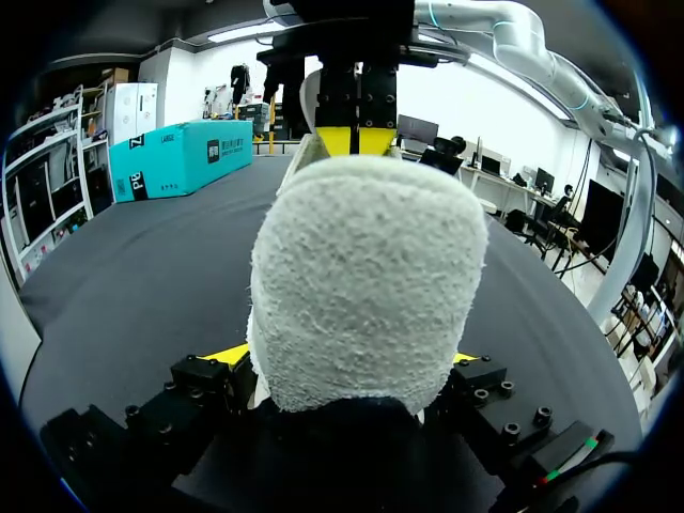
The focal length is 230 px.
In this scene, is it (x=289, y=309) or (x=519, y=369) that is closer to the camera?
(x=289, y=309)

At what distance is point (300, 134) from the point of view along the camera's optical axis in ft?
7.772

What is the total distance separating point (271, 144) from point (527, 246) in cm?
252.0

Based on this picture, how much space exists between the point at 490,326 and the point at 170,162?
0.566 metres

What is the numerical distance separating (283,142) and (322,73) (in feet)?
8.948

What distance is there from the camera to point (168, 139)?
0.300 metres

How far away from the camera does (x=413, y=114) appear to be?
2574mm

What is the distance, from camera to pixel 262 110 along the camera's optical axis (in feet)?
7.313

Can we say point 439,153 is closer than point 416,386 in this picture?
No

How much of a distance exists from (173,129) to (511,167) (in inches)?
171.01

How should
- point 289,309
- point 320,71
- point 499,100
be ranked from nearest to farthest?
point 289,309 < point 320,71 < point 499,100

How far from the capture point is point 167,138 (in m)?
0.299

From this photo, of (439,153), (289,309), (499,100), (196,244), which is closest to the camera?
(289,309)

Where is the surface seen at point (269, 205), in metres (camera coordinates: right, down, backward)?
(-0.112, -0.090, -0.340)

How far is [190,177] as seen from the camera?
0.372m

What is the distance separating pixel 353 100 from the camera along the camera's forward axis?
10.1 cm

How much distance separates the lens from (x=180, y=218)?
280mm

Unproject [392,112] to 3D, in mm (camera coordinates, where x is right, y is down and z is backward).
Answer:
(28, -79, -98)

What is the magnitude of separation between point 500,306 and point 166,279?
0.324 m

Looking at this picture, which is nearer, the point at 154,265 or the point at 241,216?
the point at 154,265

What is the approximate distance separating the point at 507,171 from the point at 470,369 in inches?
163.19

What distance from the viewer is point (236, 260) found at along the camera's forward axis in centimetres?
20.6

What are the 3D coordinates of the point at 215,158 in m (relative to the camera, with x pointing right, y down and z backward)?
(-0.307, -0.255, -0.452)
